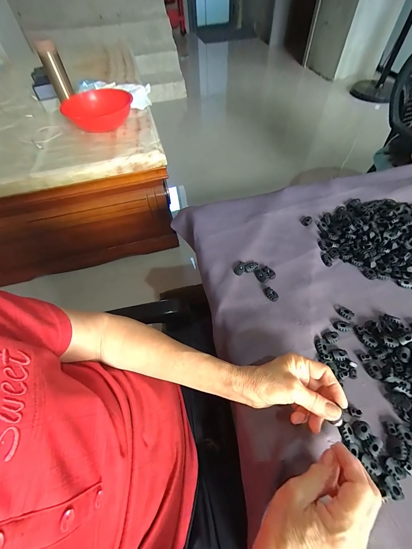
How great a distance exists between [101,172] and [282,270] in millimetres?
694

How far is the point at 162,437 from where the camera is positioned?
11.81 inches

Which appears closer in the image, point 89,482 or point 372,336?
point 89,482

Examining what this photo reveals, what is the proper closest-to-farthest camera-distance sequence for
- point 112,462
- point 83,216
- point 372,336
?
point 112,462, point 372,336, point 83,216

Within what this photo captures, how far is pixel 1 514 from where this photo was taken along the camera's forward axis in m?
0.163

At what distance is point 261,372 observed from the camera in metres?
0.278

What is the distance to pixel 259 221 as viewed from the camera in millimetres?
507

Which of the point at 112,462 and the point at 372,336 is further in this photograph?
the point at 372,336

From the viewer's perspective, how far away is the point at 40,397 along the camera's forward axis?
19.1 centimetres

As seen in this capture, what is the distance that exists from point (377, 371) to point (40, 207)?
1.054m

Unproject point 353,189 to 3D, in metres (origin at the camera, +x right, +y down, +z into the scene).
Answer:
(0.351, -0.203, 0.562)

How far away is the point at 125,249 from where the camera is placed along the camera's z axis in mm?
1142

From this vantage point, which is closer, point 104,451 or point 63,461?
point 63,461

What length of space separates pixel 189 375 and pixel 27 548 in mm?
185

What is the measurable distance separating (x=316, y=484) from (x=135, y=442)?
0.197 metres

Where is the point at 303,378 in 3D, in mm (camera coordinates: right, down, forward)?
(119, 127, 289)

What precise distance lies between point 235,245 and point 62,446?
386mm

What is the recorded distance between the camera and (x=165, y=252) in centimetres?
120.1

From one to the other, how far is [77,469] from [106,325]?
157 mm

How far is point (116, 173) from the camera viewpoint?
2.652ft

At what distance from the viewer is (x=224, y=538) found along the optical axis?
1.014ft

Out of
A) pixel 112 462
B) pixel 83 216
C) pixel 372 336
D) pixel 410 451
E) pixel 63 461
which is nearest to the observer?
pixel 63 461

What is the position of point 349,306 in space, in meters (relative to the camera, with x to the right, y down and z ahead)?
(0.244, 0.054, 0.399)
